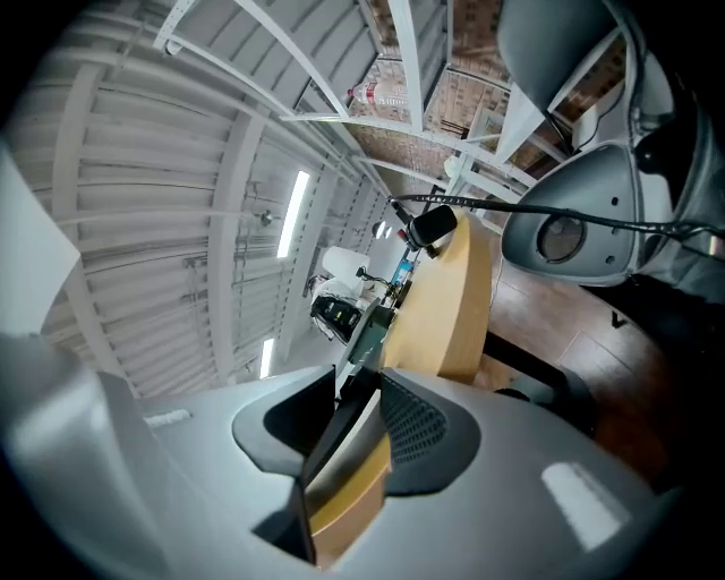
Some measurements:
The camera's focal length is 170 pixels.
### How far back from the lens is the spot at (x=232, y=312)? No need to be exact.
8 ft

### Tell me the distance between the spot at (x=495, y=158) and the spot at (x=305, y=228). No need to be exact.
10 ft

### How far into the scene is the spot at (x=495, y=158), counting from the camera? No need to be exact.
2 ft

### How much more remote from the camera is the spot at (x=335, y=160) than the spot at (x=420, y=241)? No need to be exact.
7 ft

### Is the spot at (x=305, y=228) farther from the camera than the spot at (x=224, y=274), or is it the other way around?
the spot at (x=305, y=228)

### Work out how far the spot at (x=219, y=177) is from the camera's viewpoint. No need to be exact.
4 ft

